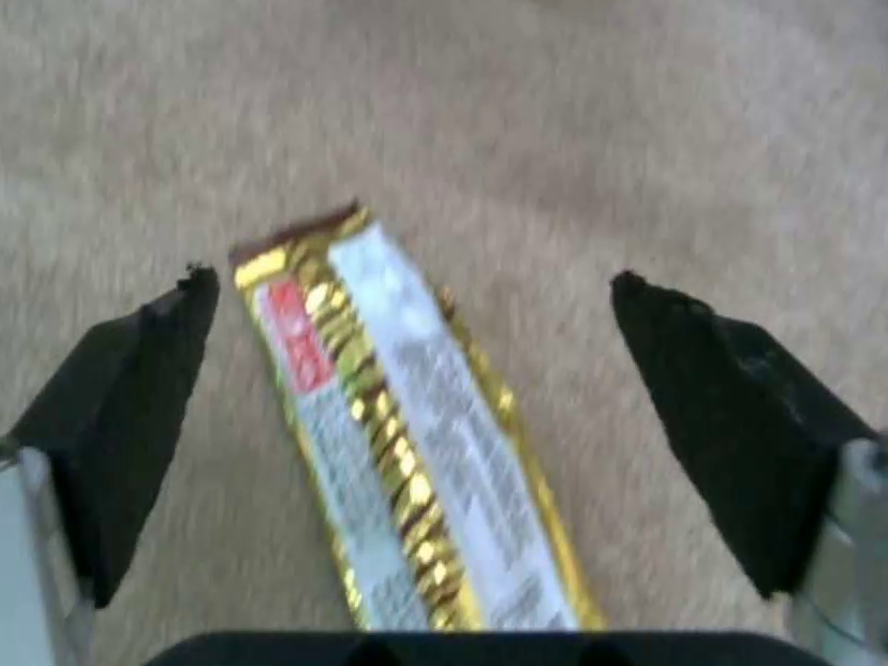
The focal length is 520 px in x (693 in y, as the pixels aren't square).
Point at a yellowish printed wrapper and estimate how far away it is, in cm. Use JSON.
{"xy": [450, 539], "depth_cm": 14.4}
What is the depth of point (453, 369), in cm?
16.4
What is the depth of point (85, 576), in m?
0.077
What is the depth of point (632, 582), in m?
0.162
